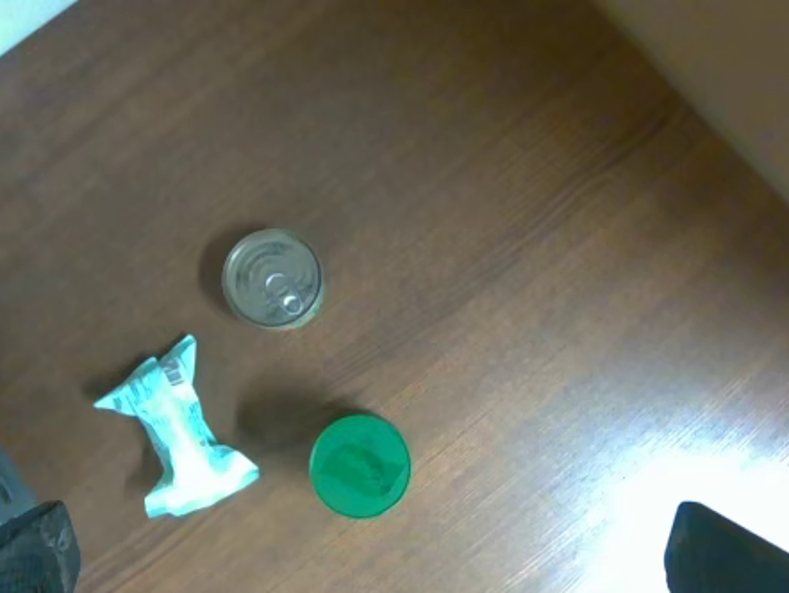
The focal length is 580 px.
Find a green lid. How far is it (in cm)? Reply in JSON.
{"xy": [363, 461], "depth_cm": 37.1}
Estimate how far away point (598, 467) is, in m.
0.45
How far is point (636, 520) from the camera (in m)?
0.45
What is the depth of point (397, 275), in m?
0.47
